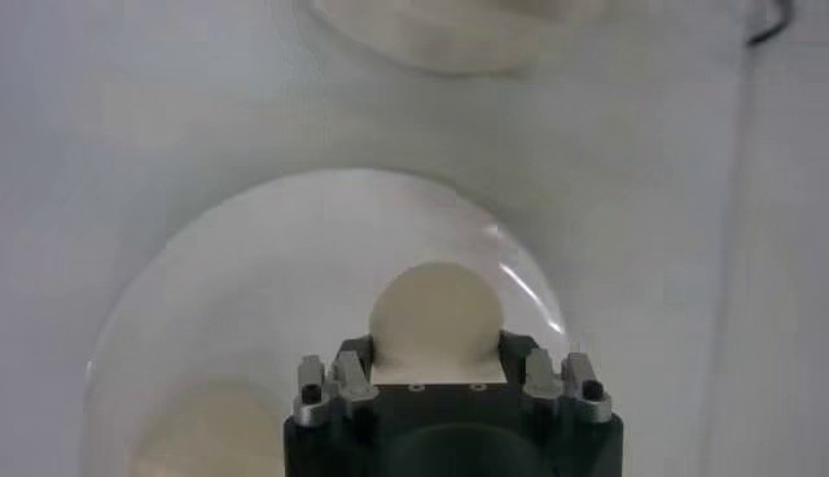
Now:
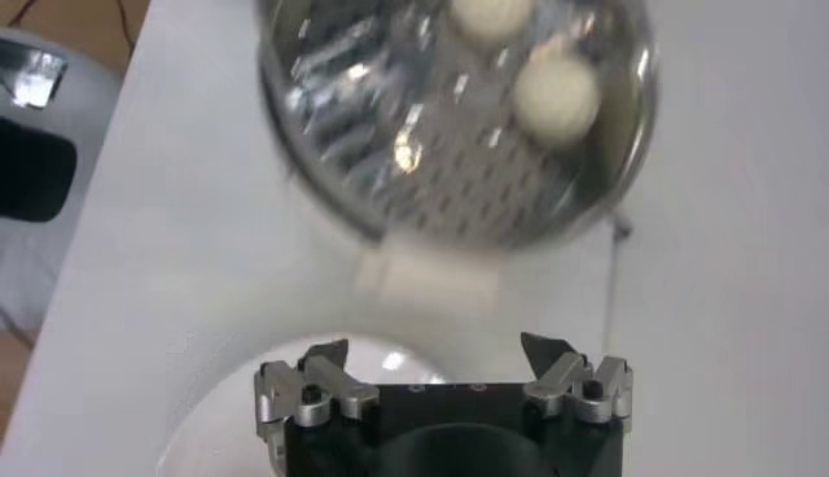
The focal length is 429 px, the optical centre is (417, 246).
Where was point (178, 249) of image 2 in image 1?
[92, 45]
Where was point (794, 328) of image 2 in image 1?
out of view
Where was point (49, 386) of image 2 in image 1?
out of view
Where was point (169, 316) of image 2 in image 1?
[90, 153]
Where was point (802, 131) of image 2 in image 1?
out of view
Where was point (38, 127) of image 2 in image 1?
out of view
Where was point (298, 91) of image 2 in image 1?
out of view
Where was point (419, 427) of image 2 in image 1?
on the gripper
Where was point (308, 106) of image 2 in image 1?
out of view
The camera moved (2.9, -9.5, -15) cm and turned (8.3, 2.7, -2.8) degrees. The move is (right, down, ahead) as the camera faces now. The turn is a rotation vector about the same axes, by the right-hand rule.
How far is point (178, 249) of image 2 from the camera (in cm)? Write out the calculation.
In image 1: (92, 45)
Lens distortion: small
Without the rotation = (92, 45) rotated by (-8.3, -2.7, 2.8) degrees = (88, 95)
Parallax in y = 95 - 249 = -154 px
Pixels from centre = 95 - 246 = -151 px
Depth = (focal length × move down - pixels from centre × move ahead) / parallax = (429 × (-9.5) - (-151) × (-15)) / (-154) = (-4075.5 - 2265) / (-154) = -6340.5 / (-154) = 41.2 cm
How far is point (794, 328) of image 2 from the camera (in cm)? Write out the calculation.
In image 1: out of view, so can't triangulate
Depth ≈ 44.9 cm
